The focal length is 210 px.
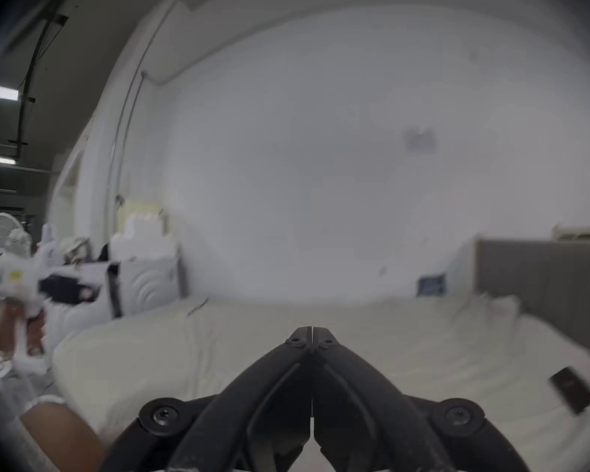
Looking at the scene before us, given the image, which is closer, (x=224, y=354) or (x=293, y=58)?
(x=224, y=354)

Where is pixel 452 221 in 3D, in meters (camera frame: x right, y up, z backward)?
(0.955, 0.089, -1.051)

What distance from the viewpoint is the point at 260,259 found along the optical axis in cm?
148.7

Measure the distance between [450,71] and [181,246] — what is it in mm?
2692

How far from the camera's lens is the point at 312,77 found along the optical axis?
53.98 inches

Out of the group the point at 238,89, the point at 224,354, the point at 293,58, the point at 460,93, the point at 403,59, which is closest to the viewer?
the point at 224,354

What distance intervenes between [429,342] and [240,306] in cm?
111.4

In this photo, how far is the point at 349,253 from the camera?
127.6 cm

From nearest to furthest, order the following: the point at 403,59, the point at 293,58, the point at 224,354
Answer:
1. the point at 224,354
2. the point at 403,59
3. the point at 293,58

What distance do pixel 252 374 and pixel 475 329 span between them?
0.839 metres

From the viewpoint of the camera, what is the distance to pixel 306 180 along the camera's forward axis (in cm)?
138.1

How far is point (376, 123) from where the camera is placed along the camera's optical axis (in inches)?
47.70

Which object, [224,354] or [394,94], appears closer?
[224,354]

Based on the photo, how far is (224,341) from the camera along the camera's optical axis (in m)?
0.781

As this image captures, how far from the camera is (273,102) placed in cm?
148.9

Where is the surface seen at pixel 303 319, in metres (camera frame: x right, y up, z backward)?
(0.036, -0.420, -1.020)

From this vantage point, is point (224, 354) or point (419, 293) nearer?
point (224, 354)

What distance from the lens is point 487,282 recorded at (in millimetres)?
756

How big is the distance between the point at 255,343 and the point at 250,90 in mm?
1909

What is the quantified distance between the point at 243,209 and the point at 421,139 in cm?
133.3

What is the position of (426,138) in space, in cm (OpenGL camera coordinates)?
(83.7, 63.6, -109.7)

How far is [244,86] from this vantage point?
1.603 metres

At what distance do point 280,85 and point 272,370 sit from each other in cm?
190.8
